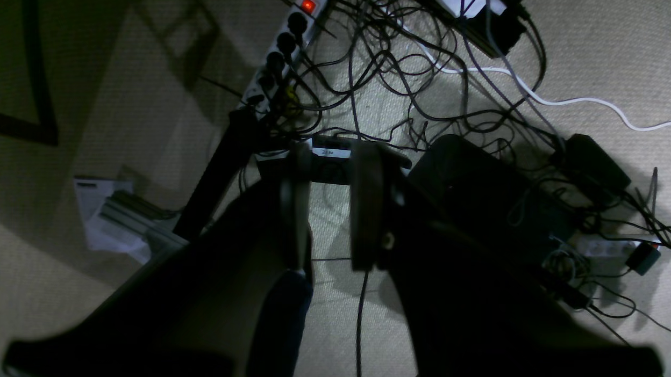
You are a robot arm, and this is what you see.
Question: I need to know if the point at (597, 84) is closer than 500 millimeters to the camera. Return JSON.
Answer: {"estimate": true}

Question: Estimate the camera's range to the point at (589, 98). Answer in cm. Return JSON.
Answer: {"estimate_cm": 29.5}

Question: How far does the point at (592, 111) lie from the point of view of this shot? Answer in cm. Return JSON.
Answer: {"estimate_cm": 30.1}

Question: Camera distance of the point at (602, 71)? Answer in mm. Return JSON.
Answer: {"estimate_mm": 287}

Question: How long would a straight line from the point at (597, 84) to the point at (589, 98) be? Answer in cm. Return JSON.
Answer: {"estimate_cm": 1.5}

